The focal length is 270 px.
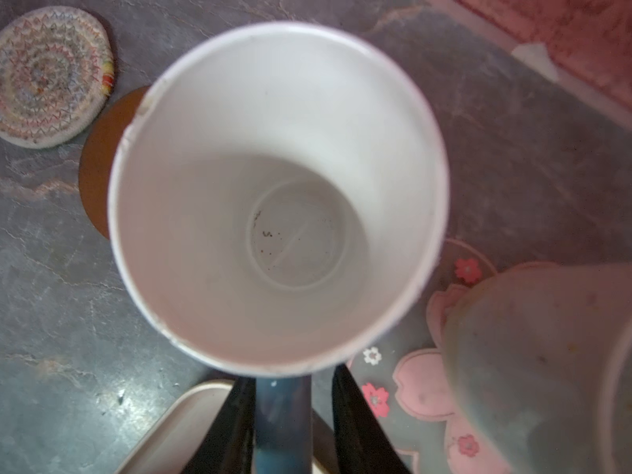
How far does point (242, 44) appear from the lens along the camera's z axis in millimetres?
67

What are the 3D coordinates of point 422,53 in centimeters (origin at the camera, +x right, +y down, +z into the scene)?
(7.4, -12.1, 19.4)

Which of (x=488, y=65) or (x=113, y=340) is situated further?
(x=488, y=65)

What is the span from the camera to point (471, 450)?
0.158 metres

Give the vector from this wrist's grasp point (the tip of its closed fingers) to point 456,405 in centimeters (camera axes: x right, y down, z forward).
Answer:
(8.7, 4.0, 6.5)

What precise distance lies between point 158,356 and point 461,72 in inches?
10.56

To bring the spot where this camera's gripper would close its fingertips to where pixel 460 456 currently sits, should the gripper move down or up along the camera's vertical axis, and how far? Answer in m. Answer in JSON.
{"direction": "down", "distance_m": 0.064}

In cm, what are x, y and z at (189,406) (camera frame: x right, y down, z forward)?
(-7.6, 9.4, 15.3)

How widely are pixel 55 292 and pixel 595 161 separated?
362 millimetres

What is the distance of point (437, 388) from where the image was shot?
0.162m

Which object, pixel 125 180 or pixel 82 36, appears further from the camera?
pixel 82 36

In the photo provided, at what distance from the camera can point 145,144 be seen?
64mm

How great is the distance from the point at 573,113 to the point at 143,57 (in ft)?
0.994

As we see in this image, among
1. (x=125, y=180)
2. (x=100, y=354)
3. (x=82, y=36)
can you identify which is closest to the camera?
(x=125, y=180)

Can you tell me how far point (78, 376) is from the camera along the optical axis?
15.6 centimetres

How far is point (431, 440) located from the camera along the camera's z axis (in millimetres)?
158

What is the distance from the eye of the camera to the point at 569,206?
7.17 inches

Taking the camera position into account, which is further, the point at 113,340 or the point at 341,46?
the point at 113,340

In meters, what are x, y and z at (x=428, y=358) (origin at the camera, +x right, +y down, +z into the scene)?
(0.065, 0.066, 0.164)

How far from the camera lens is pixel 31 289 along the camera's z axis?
6.38 inches

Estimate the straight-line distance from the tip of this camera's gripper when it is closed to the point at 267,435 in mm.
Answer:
25

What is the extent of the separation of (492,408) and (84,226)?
243 mm

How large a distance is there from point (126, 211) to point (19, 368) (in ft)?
0.632

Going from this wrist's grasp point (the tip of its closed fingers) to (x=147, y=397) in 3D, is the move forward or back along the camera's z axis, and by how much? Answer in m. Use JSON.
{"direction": "forward", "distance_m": 0.061}

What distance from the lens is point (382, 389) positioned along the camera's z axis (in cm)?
16.0

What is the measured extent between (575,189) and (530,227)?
3.7cm

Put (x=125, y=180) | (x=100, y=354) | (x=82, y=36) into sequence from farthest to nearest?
(x=82, y=36), (x=100, y=354), (x=125, y=180)
